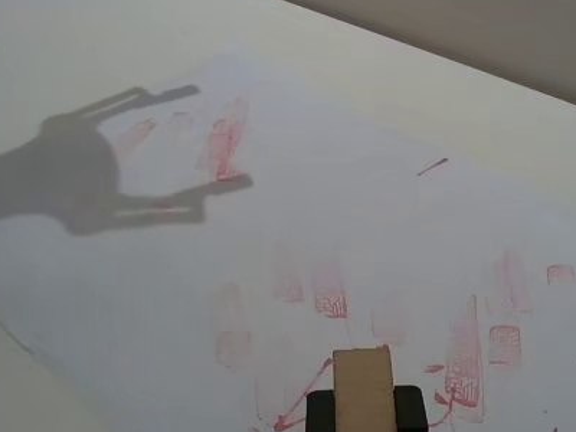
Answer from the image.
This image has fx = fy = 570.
| point (208, 365) z distance from camera (millimeters) | 222 |
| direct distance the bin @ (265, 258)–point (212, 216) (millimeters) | Not visible. |
